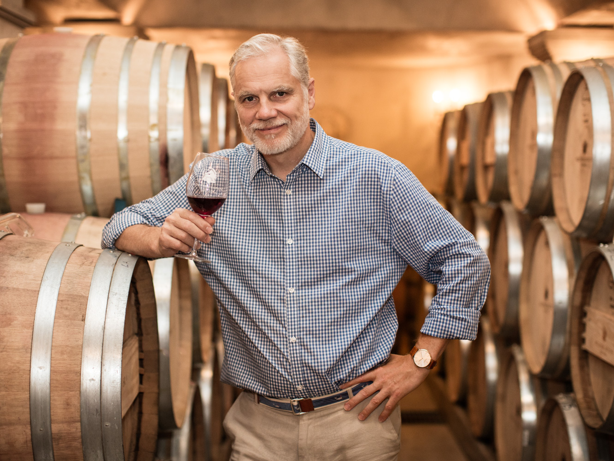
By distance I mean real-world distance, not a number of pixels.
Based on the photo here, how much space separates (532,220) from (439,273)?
181 cm

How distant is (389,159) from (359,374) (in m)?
0.67

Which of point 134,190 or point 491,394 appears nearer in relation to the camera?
point 134,190

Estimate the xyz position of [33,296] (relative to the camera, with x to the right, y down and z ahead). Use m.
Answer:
(-0.69, 0.17, 1.40)

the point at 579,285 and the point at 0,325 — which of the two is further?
the point at 579,285

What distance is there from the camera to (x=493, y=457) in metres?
3.75

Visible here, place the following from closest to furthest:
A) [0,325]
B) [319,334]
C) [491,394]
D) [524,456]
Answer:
[0,325]
[319,334]
[524,456]
[491,394]

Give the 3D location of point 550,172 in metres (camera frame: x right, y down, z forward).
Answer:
(1.29, -0.31, 2.94)

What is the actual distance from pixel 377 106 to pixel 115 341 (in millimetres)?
7923

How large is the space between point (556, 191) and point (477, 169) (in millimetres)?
1433

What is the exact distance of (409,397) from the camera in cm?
556

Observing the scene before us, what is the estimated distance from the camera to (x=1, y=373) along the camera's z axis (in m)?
1.34

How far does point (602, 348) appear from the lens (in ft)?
7.01

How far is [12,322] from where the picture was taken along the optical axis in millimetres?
1370

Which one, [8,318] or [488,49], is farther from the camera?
[488,49]

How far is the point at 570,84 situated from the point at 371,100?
6.39 m

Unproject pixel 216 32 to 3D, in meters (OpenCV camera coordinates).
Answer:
(-0.96, -2.12, 5.93)

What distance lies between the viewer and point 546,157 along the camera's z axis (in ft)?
9.58

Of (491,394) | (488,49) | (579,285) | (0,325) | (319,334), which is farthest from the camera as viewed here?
(488,49)

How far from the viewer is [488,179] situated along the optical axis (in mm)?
3980

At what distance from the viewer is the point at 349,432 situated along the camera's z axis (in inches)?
66.2

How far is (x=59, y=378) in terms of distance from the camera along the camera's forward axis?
1.37m

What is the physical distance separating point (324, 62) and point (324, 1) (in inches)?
110
